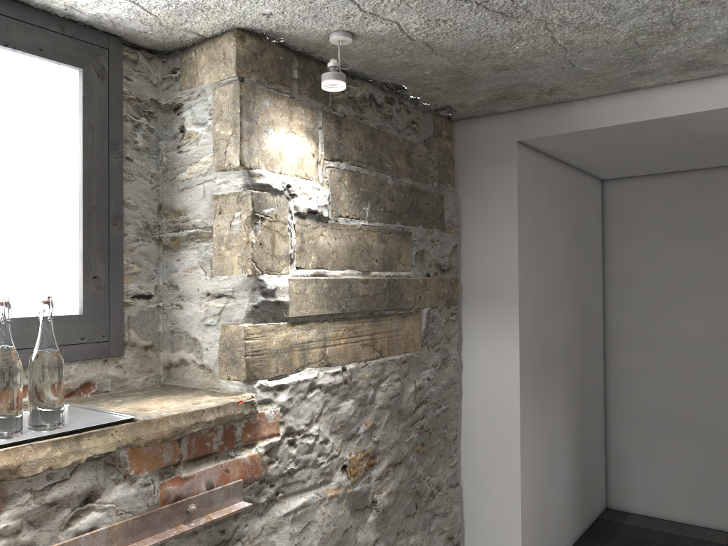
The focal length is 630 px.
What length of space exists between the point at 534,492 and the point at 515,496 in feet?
0.56

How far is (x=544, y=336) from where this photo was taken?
3.02 m

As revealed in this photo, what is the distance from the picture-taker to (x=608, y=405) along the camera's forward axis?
386cm

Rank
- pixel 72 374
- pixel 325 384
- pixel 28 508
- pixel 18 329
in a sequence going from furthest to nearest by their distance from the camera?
1. pixel 325 384
2. pixel 72 374
3. pixel 18 329
4. pixel 28 508

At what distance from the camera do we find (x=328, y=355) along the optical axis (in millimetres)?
2130

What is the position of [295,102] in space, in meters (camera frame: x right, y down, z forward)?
(-0.22, -0.55, 2.02)

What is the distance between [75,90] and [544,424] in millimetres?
2421

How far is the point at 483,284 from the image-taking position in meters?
2.87

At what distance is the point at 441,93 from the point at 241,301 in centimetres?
124

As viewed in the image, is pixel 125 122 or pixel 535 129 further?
pixel 535 129

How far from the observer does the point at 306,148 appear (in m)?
2.05

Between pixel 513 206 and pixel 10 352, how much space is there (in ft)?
6.81

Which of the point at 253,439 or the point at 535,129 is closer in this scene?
the point at 253,439

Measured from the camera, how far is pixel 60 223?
1783 mm

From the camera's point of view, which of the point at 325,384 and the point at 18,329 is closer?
the point at 18,329

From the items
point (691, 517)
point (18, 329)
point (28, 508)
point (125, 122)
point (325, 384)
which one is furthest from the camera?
point (691, 517)

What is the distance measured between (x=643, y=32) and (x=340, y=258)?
46.9 inches

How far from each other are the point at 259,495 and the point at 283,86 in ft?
4.09

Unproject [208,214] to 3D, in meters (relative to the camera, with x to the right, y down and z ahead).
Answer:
(-0.48, -0.18, 1.95)

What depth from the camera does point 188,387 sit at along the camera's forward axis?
1944 mm

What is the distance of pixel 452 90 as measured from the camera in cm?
249

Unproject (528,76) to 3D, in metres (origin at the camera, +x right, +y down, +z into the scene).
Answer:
(0.61, -0.72, 2.32)

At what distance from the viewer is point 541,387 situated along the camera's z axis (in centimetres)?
298
